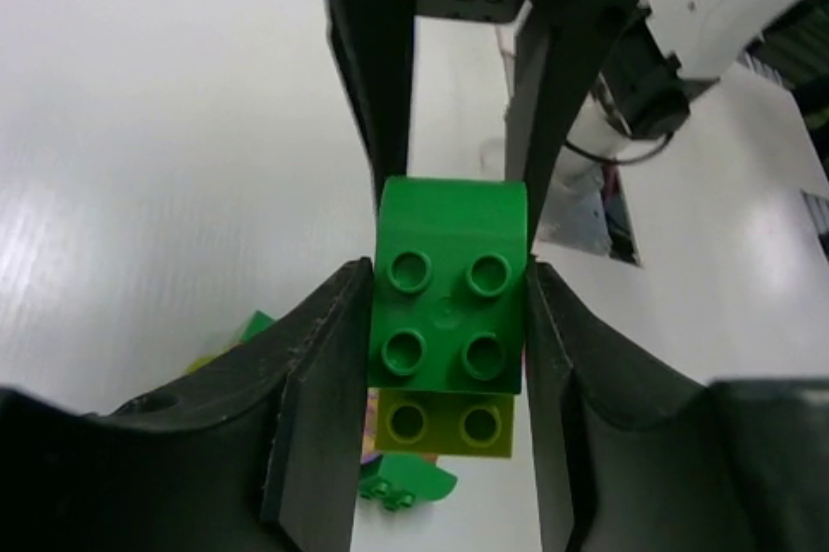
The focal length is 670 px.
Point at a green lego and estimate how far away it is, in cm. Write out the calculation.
Position in the image: (453, 235)
Edges: (443, 392), (455, 181)
Span in the image = sqrt((455 - 443)**2 + (392 - 181)**2) = 211 px
Actual span ~ 4.5 cm
Depth = focal length * actual span / span in the image = 670 * 4.5 / 211 = 14.3 cm
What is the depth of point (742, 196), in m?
0.805
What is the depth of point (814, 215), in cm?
91.0
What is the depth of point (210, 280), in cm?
37.6
